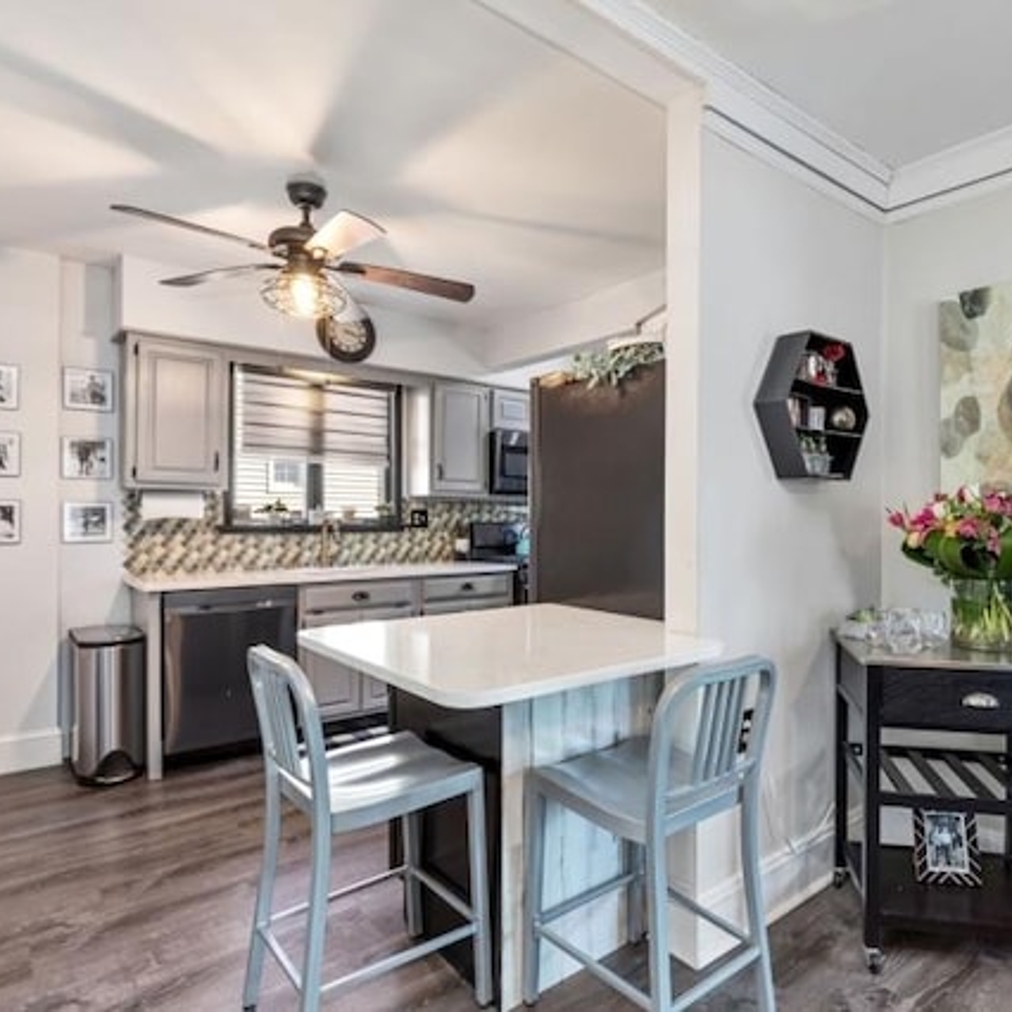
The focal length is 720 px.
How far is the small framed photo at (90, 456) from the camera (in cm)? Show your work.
Edge pixels: (61, 458), (113, 458)
Actual size: about 26.7 cm
Apparent size = 113 - 61 = 52 px
Distance = focal length * actual size / apparent size = 720 * 26.7 / 52 = 369.7 cm
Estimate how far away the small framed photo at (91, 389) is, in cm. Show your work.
Edge pixels: (62, 389), (114, 389)
Actual size: about 26.7 cm
Apparent size = 114 - 62 = 52 px
Distance = focal length * actual size / apparent size = 720 * 26.7 / 52 = 369.7 cm
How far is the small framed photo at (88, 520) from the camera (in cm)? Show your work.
Edge pixels: (62, 523), (114, 523)
Actual size: about 26.8 cm
Apparent size = 114 - 62 = 52 px
Distance = focal length * actual size / apparent size = 720 * 26.8 / 52 = 371.1 cm
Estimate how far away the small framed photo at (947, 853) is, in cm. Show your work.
Edge pixels: (946, 811), (946, 885)
Actual size: about 23.0 cm
Apparent size = 885 - 811 = 74 px
Distance = focal length * actual size / apparent size = 720 * 23.0 / 74 = 223.8 cm
